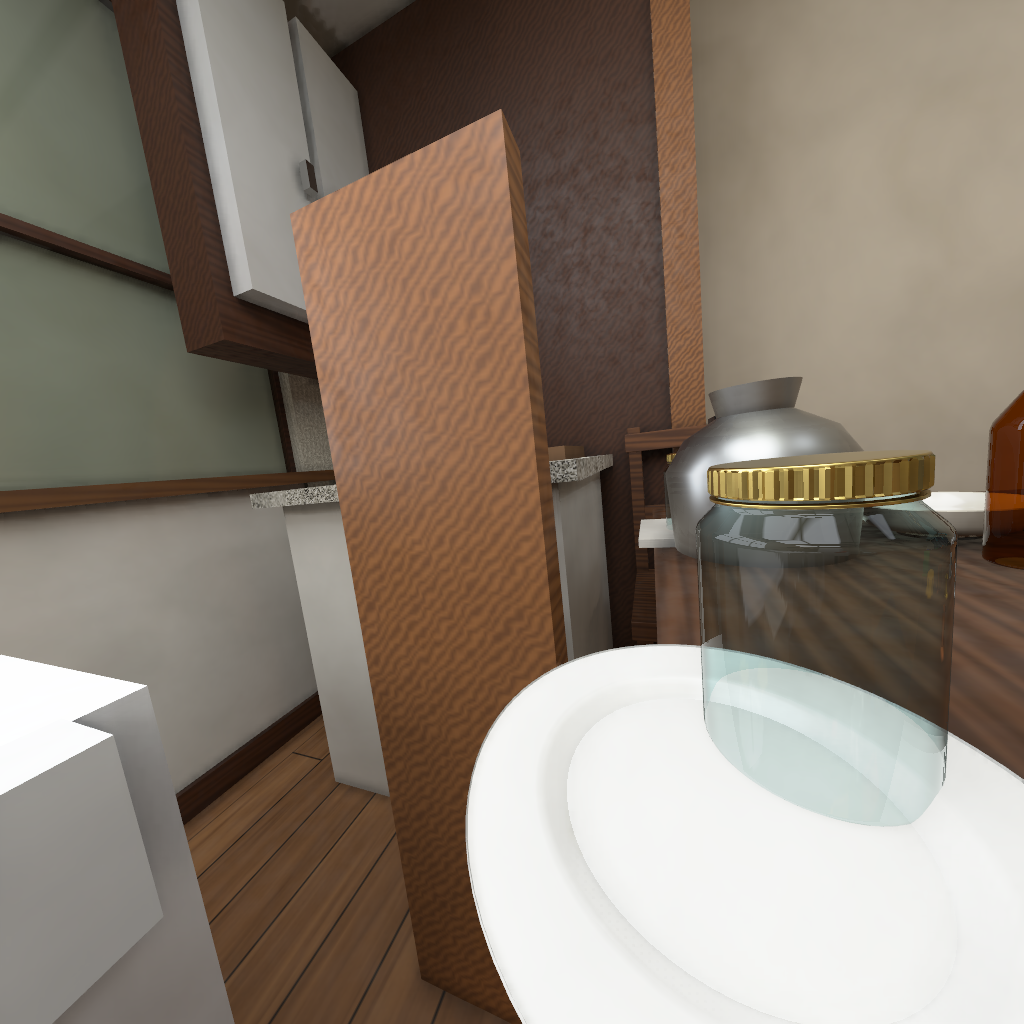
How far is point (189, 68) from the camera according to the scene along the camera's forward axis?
960mm

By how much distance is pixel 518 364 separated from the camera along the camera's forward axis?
1.399 ft

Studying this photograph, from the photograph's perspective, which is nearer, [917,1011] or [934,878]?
[917,1011]

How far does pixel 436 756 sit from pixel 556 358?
1.245 m

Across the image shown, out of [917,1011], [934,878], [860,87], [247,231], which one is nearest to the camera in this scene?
[917,1011]

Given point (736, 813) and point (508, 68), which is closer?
point (736, 813)

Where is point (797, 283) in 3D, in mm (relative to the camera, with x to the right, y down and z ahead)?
(982, -786, 1250)

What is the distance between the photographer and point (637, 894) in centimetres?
14.0

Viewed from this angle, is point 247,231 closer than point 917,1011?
No

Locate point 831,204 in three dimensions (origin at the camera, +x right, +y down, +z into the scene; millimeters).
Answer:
(1045, -1006, 1188)

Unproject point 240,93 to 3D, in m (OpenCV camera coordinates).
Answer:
(-0.750, -1.155, 1.003)

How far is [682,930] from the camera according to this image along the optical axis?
12.8 centimetres

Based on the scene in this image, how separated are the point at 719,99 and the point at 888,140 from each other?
53.8 centimetres

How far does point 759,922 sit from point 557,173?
66.95 inches

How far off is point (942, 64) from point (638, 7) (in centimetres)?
89.9

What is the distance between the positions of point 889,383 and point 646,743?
164.2 cm

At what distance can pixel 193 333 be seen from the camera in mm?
1044

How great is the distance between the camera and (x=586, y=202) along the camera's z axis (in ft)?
3.986

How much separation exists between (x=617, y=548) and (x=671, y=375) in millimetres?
621

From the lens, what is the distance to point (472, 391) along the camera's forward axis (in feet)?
1.483

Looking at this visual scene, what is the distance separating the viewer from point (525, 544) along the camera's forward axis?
0.460 meters

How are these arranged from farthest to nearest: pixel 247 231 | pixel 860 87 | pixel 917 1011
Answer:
pixel 860 87
pixel 247 231
pixel 917 1011

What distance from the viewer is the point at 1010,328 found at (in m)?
1.093
